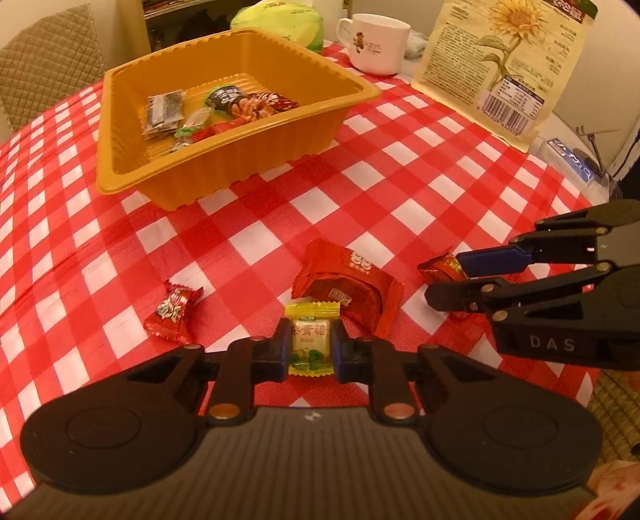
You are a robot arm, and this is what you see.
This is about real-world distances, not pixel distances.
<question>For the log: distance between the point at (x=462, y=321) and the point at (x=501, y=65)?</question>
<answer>32.5 cm</answer>
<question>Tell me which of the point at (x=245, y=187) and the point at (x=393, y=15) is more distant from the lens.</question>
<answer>The point at (x=393, y=15)</answer>
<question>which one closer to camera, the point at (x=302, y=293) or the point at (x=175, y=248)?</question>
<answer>The point at (x=302, y=293)</answer>
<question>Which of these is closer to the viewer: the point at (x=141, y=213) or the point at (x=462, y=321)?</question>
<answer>The point at (x=462, y=321)</answer>
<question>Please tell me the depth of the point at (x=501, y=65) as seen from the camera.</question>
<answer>26.2 cm</answer>
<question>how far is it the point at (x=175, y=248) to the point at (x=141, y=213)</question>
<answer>5.3 cm</answer>
